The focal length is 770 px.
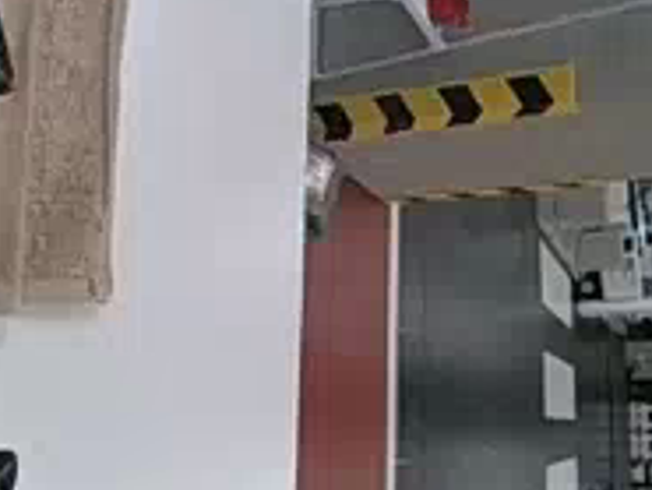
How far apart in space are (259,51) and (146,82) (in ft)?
0.332

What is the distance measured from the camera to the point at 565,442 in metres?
7.019

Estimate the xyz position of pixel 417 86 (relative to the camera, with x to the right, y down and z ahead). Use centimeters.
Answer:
(25.2, -43.8, 214.0)

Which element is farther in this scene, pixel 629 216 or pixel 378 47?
pixel 629 216

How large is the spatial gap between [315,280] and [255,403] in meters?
2.063

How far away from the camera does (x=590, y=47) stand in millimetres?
1972

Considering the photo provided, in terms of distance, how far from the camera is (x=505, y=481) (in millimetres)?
4729

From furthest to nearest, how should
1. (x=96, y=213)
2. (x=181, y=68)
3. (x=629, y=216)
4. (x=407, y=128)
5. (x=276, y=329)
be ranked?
(x=629, y=216) → (x=407, y=128) → (x=276, y=329) → (x=181, y=68) → (x=96, y=213)

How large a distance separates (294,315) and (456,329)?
3.625 meters

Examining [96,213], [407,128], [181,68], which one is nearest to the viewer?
[96,213]

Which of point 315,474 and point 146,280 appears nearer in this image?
point 146,280

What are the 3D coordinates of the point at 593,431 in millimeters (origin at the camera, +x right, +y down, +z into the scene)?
(3155, 2209, 9005)

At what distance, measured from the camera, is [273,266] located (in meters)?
0.408

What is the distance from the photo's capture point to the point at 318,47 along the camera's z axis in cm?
229.9

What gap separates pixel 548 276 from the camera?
6.826 metres

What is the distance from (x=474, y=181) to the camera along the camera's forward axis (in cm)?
268.2

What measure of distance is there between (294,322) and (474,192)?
2.484m

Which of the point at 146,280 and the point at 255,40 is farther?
the point at 255,40

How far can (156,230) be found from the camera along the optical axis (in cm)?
32.2

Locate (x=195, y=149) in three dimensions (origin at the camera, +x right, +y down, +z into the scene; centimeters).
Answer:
(-6.0, -4.3, 35.1)

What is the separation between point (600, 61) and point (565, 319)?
597.3cm

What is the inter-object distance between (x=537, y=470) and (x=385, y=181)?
384.4 centimetres

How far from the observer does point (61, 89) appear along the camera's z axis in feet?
0.898
